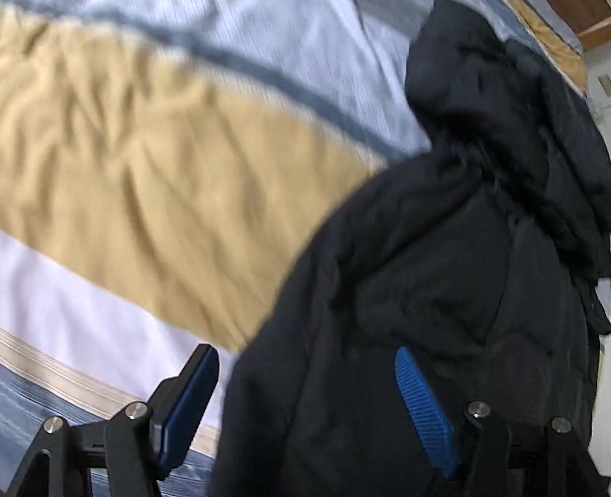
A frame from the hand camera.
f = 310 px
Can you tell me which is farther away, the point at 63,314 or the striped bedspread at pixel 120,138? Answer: The striped bedspread at pixel 120,138.
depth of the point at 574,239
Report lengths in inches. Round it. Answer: Approximately 10 in.
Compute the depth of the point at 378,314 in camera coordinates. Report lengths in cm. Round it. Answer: Approximately 17 cm.
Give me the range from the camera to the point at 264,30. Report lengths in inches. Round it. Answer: Approximately 9 in.
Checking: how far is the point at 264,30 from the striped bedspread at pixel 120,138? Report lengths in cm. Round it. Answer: Approximately 15 cm.
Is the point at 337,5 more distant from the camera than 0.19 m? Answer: Yep.
